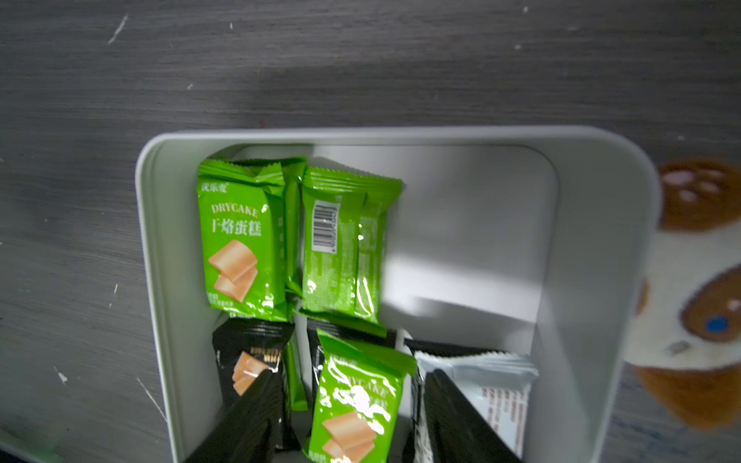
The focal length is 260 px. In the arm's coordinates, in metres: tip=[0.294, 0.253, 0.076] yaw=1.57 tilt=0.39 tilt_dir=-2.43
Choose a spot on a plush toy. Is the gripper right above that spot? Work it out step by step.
Plush toy: at (660, 352)
Where the gripper would land: (388, 307)
Offset right in the image ≈ 0.107 m
Offset up in the image ≈ 0.010 m (measured in the arm's xy plane; from this camera angle, the point appears below the landing spot)
Image right, in the arm's axes = (cos(yaw), sin(yaw)) = (cos(1.57), sin(1.57)) = (0.001, 1.000)
Image up, in the arm's axes = (-sin(yaw), cos(yaw)) = (-1.000, 0.001)
Move = offset right × image right + offset up × image up = 0.107 × (0.001, 1.000) + 0.010 × (-1.000, 0.001) = (-0.010, 0.107) m
Goal = tip + move = (0.294, 0.253) + (-0.010, 0.107) = (0.284, 0.360) m
Length of the move = √((-0.010)² + 0.107²) = 0.107 m
Lined up (within 0.02 m)? 0.107 ≥ 0.02, so no
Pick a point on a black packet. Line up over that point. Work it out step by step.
Black packet: at (261, 338)
Where the gripper would land: (388, 307)
Offset right in the image ≈ -0.065 m
Offset up in the image ≈ -0.012 m
Image right, in the arm's axes = (cos(yaw), sin(yaw)) = (cos(1.57), sin(1.57)) = (0.001, 1.000)
Image up, in the arm's axes = (-sin(yaw), cos(yaw)) = (-1.000, 0.001)
Move = offset right × image right + offset up × image up = -0.065 × (0.001, 1.000) + (-0.012) × (-1.000, 0.001) = (0.012, -0.065) m
Goal = tip + move = (0.294, 0.253) + (0.012, -0.065) = (0.306, 0.188) m
Length of the move = √(0.012² + (-0.065)²) = 0.066 m
Already lined up (within 0.02 m)? 0.066 ≥ 0.02, so no
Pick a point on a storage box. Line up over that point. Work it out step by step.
Storage box: at (523, 214)
Where the gripper would land: (388, 307)
Offset right in the image ≈ 0.065 m
Offset up in the image ≈ 0.054 m
Image right, in the arm's axes = (cos(yaw), sin(yaw)) = (cos(1.57), sin(1.57)) = (0.001, 1.000)
Image up, in the arm's axes = (-sin(yaw), cos(yaw)) = (-1.000, 0.001)
Move = offset right × image right + offset up × image up = 0.065 × (0.001, 1.000) + 0.054 × (-1.000, 0.001) = (-0.054, 0.065) m
Goal = tip + move = (0.294, 0.253) + (-0.054, 0.065) = (0.240, 0.318) m
Length of the move = √((-0.054)² + 0.065²) = 0.085 m
Already lined up (within 0.02 m)? 0.085 ≥ 0.02, so no
